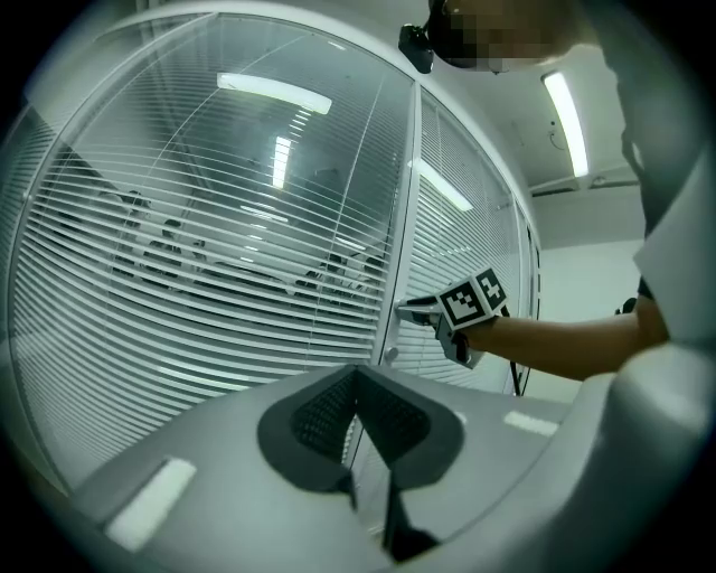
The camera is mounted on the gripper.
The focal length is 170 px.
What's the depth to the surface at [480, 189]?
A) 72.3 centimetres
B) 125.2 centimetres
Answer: A)
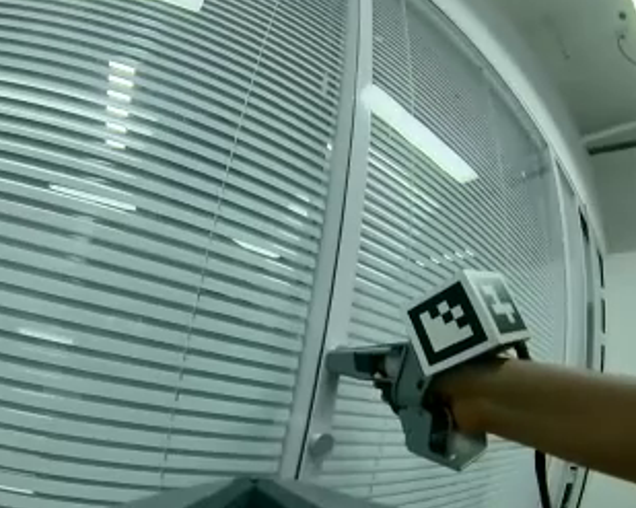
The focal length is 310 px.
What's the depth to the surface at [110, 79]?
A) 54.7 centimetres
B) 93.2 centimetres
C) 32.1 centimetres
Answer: C)
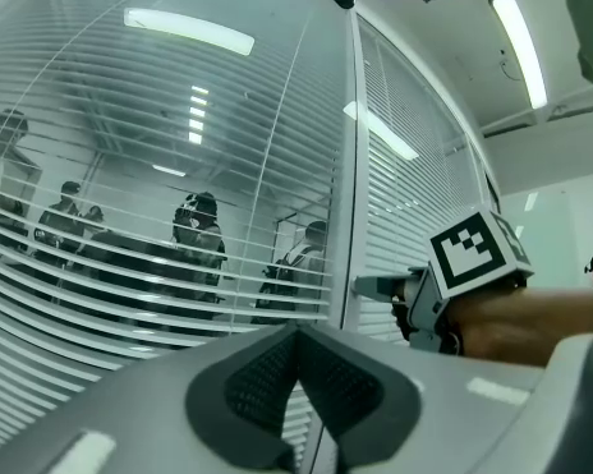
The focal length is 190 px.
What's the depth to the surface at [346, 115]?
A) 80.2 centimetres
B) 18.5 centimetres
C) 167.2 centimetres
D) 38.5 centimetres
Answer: D)
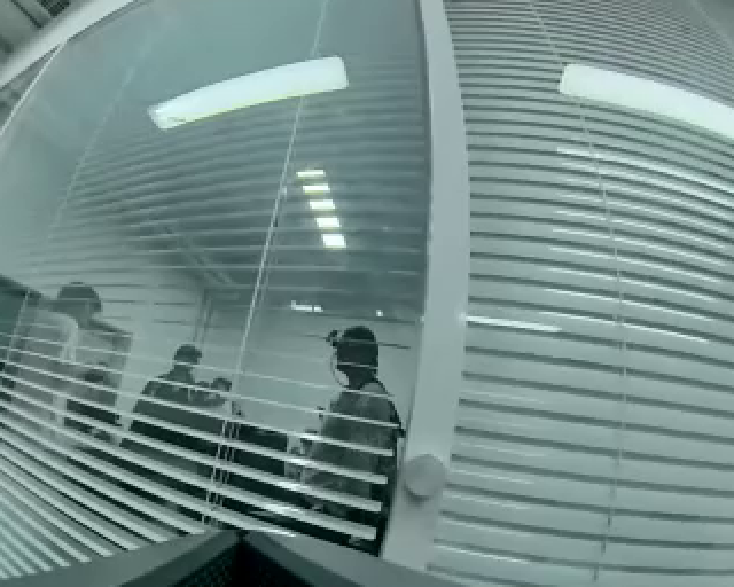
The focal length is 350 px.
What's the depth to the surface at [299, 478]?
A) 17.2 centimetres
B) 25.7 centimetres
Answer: B)
